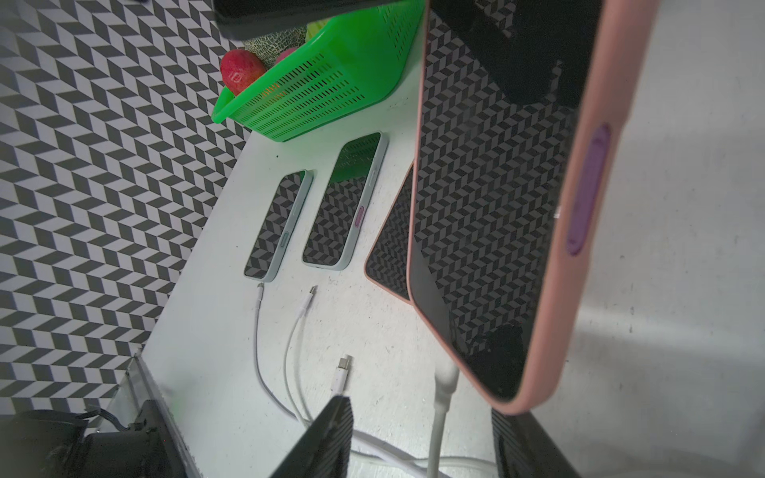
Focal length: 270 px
- I need the approach-axis distance from the fingertips to the phone at 328,253.
- 0.169 m.
- How big is the sideways gap from the hand to the phone at 328,253, and which way?
- Left 0.067 m.
